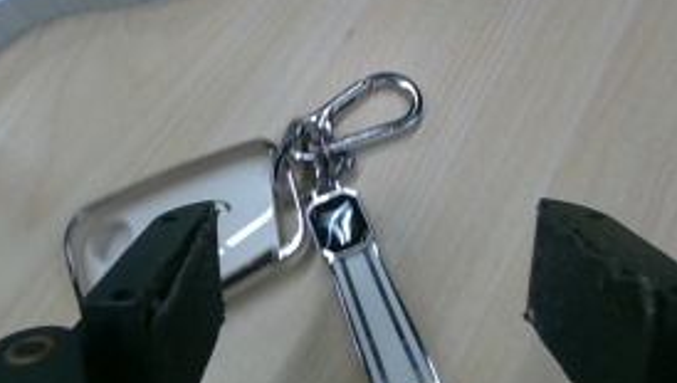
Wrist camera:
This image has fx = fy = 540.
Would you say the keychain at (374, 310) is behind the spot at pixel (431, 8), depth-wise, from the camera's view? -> Nope
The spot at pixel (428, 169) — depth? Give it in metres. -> 0.166 metres
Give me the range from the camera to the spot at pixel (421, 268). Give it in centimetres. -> 15.5 centimetres
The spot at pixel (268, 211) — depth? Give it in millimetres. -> 161 millimetres
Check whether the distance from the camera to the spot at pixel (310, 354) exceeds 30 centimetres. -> Nope
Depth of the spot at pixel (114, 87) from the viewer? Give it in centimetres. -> 18.2 centimetres
